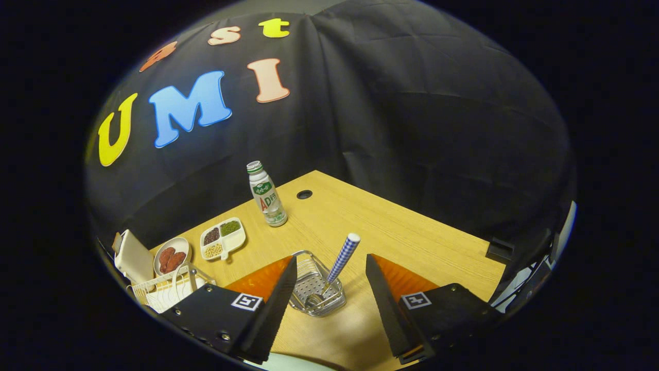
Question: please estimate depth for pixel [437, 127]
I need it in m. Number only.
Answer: 0.517

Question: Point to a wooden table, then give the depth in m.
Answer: [412, 237], 0.326 m

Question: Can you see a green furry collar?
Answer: no

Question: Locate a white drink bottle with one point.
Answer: [266, 195]

